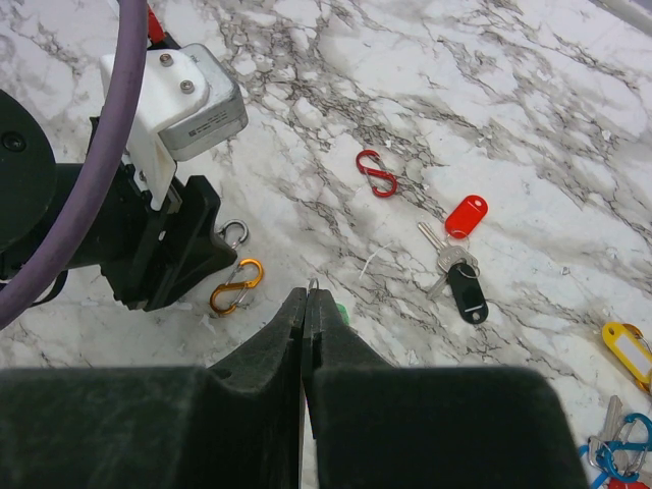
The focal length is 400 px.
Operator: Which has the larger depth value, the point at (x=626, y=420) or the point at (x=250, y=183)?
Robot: point at (x=250, y=183)
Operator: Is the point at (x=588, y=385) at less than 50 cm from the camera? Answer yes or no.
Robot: Yes
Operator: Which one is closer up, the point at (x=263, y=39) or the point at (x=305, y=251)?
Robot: point at (x=305, y=251)
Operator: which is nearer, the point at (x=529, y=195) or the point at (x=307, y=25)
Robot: point at (x=529, y=195)
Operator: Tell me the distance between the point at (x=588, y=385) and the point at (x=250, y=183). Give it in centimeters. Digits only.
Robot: 30.9
